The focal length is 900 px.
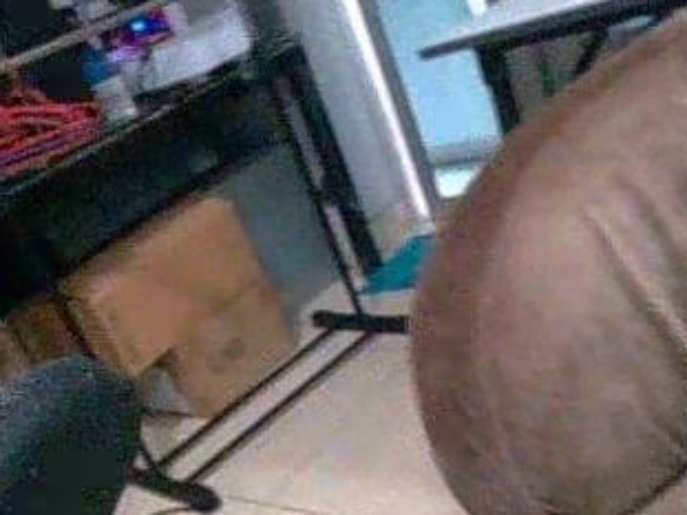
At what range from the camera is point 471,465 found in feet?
2.448

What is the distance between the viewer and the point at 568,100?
33.25 inches

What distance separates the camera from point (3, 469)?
0.070 metres

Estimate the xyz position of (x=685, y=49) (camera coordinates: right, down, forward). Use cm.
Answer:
(30.6, -18.4, 82.3)

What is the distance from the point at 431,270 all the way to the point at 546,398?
14.9cm

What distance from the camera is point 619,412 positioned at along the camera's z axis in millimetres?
756

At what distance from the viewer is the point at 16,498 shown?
0.227 ft

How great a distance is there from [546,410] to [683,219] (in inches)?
8.13

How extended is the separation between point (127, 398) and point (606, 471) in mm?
720

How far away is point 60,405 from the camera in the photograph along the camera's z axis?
82 mm

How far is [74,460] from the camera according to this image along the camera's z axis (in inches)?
3.20

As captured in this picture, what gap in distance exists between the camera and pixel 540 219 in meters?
0.766

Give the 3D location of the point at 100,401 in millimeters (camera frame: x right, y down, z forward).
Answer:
(-25, 15, 90)
